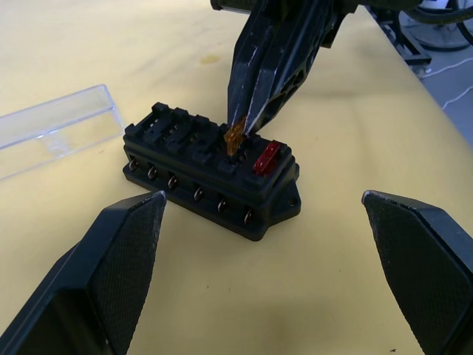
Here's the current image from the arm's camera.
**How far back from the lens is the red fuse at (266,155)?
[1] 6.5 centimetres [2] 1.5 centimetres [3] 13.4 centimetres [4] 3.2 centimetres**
[3] 13.4 centimetres

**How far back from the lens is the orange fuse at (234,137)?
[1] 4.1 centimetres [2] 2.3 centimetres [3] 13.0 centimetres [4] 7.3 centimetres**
[3] 13.0 centimetres

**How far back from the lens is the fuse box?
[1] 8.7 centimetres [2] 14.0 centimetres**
[2] 14.0 centimetres

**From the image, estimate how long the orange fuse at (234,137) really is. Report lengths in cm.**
1.7 centimetres.

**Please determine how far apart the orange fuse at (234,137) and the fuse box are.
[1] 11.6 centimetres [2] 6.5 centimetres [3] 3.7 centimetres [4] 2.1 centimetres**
[4] 2.1 centimetres

